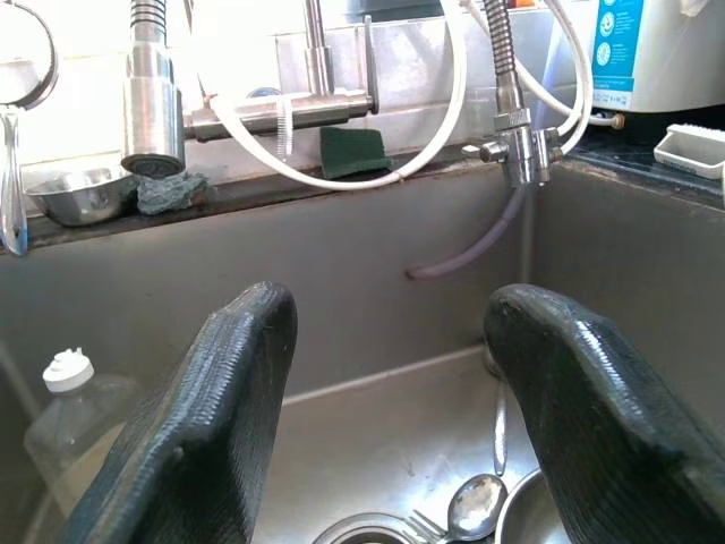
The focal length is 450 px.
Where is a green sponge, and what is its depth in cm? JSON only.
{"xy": [352, 151], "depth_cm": 44.0}
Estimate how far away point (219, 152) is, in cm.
42.5
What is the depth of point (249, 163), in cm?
43.7
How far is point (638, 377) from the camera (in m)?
0.062
